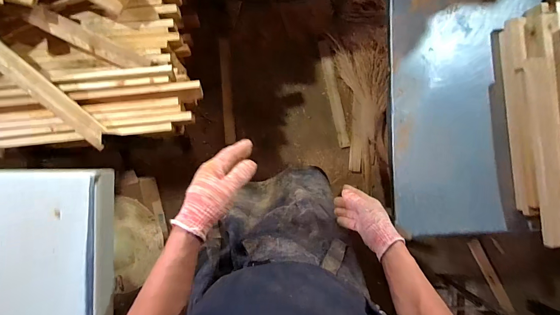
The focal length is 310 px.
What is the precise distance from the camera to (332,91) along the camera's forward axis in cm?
142.7

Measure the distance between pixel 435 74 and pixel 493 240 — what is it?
1142 mm

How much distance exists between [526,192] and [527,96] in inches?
9.95

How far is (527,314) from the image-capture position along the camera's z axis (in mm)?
1532

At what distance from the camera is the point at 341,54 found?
138.7 cm

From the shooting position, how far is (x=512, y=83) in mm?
797

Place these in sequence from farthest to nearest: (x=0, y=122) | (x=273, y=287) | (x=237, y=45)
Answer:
(x=237, y=45)
(x=0, y=122)
(x=273, y=287)

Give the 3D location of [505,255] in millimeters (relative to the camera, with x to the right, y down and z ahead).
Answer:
(1112, 485, 1509)

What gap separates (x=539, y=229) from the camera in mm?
810

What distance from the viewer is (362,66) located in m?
1.362

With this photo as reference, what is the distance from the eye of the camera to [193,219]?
44.4 centimetres

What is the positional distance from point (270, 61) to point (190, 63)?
36.4cm

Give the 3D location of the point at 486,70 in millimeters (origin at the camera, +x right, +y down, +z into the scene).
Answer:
(559, -235, 826)

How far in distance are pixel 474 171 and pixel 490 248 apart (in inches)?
37.58

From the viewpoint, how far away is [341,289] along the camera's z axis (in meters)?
0.394

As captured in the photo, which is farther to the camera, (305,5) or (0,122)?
(305,5)

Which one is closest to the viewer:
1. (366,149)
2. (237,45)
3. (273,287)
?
(273,287)

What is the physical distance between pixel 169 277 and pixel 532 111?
2.958ft

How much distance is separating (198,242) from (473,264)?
1561mm

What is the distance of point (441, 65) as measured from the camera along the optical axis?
2.673 ft

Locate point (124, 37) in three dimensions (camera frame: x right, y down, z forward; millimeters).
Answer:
(-401, -308, 788)

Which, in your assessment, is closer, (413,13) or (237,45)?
(413,13)

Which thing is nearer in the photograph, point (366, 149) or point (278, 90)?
point (366, 149)
